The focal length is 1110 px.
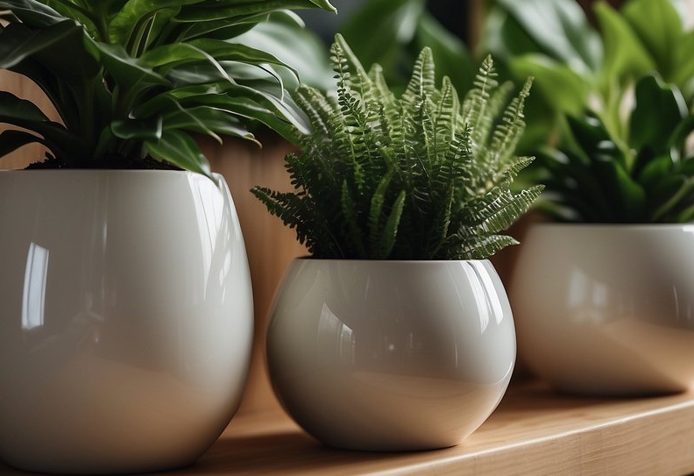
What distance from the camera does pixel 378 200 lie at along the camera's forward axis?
691 millimetres

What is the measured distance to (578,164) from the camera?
0.99 metres

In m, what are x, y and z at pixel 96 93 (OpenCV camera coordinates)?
(-0.14, -0.08, 0.64)

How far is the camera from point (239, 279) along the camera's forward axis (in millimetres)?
659

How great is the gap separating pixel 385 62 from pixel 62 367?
514mm

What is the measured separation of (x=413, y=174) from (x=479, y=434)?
7.5 inches

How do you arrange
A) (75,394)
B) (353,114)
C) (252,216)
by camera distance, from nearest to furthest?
(75,394)
(353,114)
(252,216)

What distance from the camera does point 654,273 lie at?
3.03 feet

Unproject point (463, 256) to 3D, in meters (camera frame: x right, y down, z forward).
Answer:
(0.08, 0.01, 0.73)

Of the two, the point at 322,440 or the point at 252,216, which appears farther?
the point at 252,216

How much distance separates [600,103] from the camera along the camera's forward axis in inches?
49.0

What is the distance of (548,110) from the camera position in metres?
1.14

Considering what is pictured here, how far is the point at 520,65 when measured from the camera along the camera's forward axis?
3.56 feet

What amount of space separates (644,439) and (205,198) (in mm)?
397

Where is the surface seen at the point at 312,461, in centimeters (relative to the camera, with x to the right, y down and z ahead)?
(-2, 14, 68)

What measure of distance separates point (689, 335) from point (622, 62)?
0.33 meters

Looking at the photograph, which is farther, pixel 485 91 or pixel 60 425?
pixel 485 91

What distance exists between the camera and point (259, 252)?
0.90m

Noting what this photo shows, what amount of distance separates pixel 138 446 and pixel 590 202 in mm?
536

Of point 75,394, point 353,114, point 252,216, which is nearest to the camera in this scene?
point 75,394

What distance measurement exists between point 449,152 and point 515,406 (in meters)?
0.29

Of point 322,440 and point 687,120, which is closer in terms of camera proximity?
point 322,440

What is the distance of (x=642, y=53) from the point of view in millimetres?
1108
